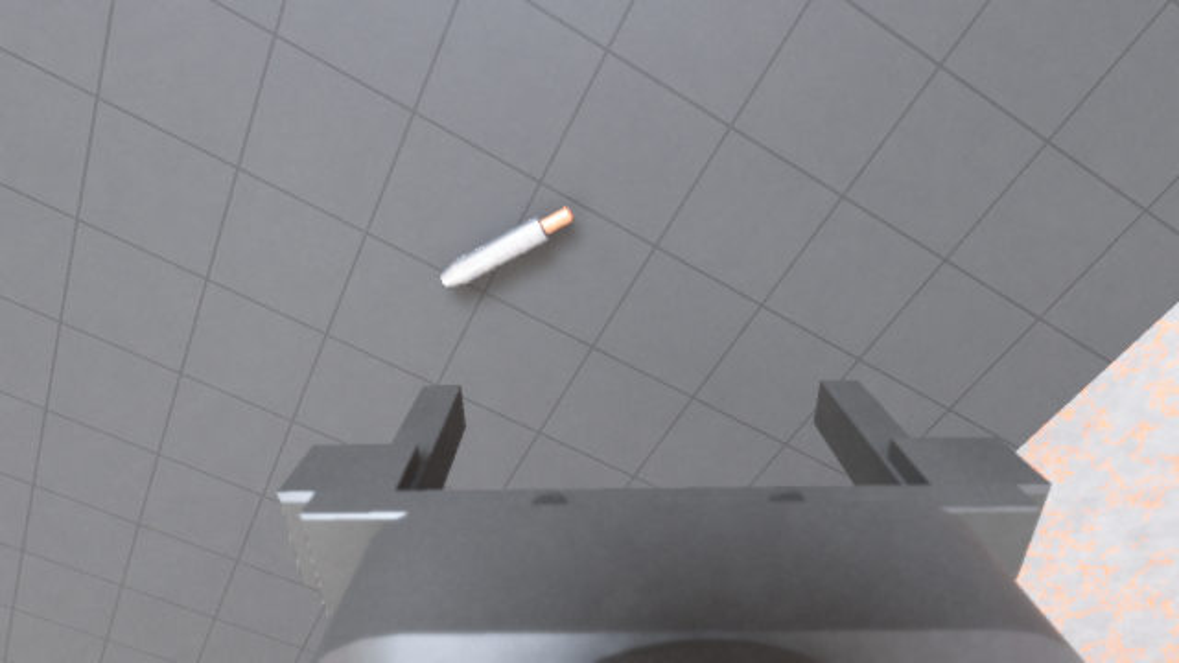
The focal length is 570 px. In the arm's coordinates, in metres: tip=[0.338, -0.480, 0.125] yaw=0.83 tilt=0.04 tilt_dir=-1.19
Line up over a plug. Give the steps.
Plug: at (505, 249)
Where the gripper would land: (625, 276)
Offset right in the picture ≈ -0.041 m
Offset up in the picture ≈ 0.014 m
Picture right, in the arm's axes = (cos(yaw), sin(yaw)) = (cos(0.83), sin(0.83)) = (0.675, 0.738)
Picture up, in the arm's axes = (-sin(yaw), cos(yaw)) = (-0.738, 0.675)
Move = offset right × picture right + offset up × picture up = -0.041 × (0.675, 0.738) + 0.014 × (-0.738, 0.675) = (-0.038, -0.021) m
New position = tip + move = (0.338, -0.480) + (-0.038, -0.021) = (0.300, -0.501) m
Distance to move = √((-0.038)² + (-0.021)²) = 0.043 m
Lined up before moving (within 0.02 m)? 0.043 ≥ 0.02, so no
